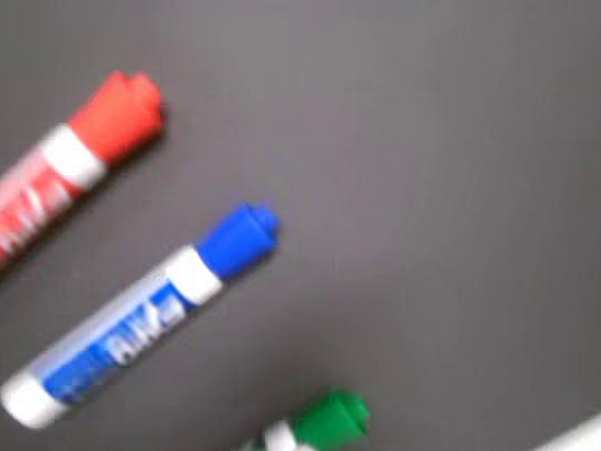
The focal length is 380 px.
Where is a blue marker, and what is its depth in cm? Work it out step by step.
Pixel: (138, 317)
Edge pixels: (11, 416), (272, 213)
Apparent span = sqrt((272 - 11)^2 + (416 - 213)^2) = 331 px
Actual span: about 12.7 cm
Distance = focal length * actual span / apparent span = 380 * 12.7 / 331 = 14.6 cm
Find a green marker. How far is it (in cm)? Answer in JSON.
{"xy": [326, 426], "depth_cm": 14.3}
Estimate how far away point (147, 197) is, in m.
0.146
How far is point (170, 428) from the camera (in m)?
0.167
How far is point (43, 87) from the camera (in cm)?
14.0
